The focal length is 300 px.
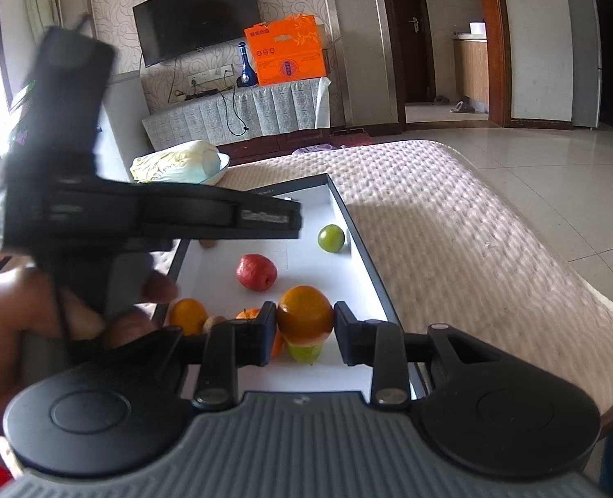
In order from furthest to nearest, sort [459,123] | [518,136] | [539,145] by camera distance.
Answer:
[459,123] > [518,136] > [539,145]

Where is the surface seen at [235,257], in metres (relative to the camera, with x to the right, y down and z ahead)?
(-0.078, 0.009, 0.329)

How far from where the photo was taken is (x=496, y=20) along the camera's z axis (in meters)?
1.51

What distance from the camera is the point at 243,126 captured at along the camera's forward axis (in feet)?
5.62

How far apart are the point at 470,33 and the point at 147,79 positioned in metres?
3.29

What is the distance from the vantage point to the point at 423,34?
8.369 feet

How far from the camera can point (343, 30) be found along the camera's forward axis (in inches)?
65.17

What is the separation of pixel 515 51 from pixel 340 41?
1.46 meters

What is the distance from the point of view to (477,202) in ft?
1.11

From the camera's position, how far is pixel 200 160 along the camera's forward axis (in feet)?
1.56

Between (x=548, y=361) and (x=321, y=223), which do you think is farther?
(x=321, y=223)

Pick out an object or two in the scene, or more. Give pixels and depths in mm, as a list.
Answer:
- red fruit (256, 272): 261 mm
- orange (305, 314): 128 mm
- green fruit (331, 238): 296 mm
- cabbage (179, 166): 473 mm

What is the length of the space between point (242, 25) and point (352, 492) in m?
2.24

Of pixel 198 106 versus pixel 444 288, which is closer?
pixel 444 288

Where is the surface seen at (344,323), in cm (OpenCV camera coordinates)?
(1.4, 2.7, 11.0)

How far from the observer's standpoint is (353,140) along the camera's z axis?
1890 mm

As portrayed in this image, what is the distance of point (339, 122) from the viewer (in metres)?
2.04

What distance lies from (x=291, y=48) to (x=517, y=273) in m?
1.67
